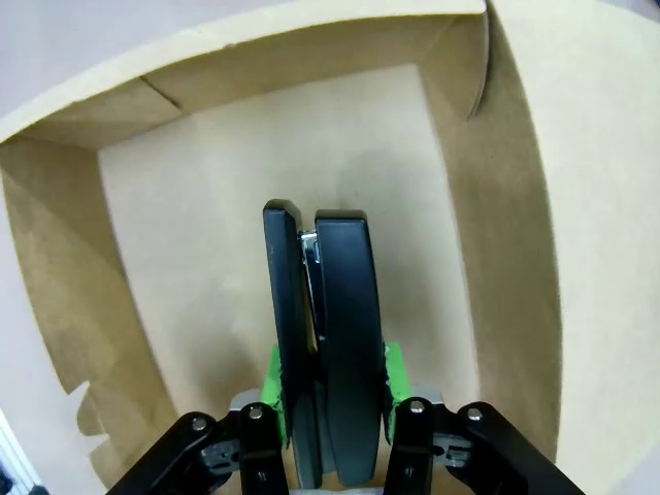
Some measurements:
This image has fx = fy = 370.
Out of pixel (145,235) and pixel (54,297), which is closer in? pixel (54,297)
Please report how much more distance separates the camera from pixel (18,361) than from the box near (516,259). 5.4 cm
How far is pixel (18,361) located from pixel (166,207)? 16.6 cm
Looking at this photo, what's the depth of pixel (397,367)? 12.4 cm
